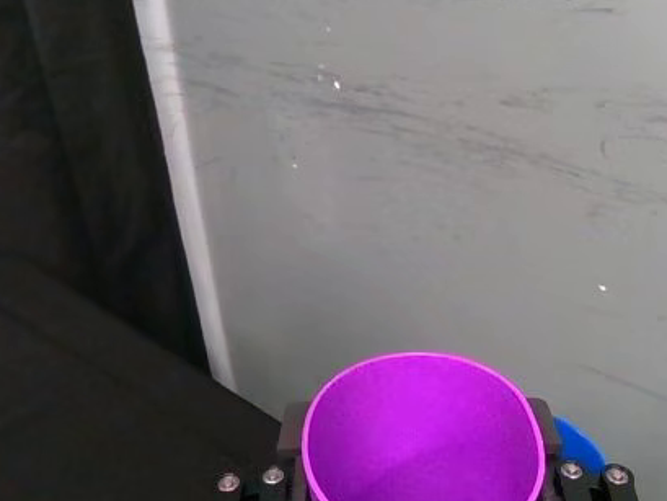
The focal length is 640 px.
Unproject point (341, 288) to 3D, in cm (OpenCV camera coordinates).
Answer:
(1.2, 4.7, 82.8)

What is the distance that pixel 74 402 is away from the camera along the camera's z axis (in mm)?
538

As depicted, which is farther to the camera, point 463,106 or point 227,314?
point 227,314

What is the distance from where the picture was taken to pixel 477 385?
16.1cm

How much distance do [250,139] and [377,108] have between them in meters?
0.239

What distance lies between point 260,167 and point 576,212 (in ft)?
1.459

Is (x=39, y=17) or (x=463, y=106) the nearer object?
(x=463, y=106)

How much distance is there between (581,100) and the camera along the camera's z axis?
50.2 cm

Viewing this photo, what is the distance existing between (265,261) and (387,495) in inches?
30.38

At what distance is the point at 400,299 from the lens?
0.754m

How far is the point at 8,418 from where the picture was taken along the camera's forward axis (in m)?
0.527

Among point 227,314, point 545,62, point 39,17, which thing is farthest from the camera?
point 227,314

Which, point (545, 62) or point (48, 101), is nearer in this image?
point (545, 62)

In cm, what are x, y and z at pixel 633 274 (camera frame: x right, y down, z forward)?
(25.3, 2.1, 52.8)

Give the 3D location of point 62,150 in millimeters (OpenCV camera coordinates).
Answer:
(-336, -124, 810)

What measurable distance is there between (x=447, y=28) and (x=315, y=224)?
32.6cm

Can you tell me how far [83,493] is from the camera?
0.455 m

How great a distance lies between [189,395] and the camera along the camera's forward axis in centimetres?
53.5

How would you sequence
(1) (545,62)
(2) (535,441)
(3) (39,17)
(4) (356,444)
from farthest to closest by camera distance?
(3) (39,17), (1) (545,62), (4) (356,444), (2) (535,441)

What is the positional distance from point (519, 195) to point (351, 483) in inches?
17.94

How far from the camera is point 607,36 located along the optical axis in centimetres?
46.8

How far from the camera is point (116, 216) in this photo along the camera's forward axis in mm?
897

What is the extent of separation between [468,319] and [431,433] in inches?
20.94
